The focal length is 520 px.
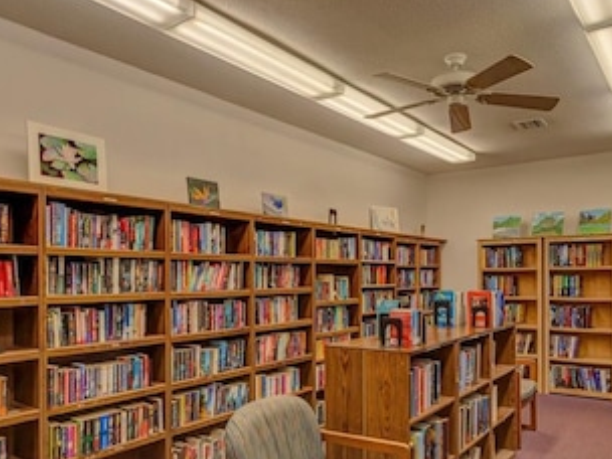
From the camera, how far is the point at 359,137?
5.43 m

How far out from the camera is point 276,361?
4.36 metres

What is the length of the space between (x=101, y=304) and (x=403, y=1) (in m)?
2.51

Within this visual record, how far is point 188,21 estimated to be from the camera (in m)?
2.96

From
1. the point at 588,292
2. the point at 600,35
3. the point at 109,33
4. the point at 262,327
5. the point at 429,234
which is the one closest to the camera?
the point at 600,35

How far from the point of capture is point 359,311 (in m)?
5.17

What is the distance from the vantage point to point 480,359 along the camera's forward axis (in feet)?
10.6

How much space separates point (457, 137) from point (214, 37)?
116 inches

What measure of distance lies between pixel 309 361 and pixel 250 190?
5.25ft

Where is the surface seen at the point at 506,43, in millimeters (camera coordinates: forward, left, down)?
(3110, -1232, -1115)

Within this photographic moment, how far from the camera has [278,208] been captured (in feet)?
15.5

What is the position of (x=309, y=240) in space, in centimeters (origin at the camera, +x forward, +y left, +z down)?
(471, -7, 12)

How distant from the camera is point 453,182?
6.92m

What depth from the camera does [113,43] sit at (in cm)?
352

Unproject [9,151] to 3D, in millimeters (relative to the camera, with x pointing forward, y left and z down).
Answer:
(3337, 1667, -422)

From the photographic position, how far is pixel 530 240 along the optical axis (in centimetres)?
576

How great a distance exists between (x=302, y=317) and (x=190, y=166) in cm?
160

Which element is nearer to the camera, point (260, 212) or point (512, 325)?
point (512, 325)

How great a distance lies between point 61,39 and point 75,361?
1967 mm

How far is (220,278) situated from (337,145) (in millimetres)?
2304

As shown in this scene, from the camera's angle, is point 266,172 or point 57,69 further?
point 266,172

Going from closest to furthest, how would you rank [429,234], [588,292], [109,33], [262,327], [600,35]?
[600,35] < [109,33] < [262,327] < [588,292] < [429,234]
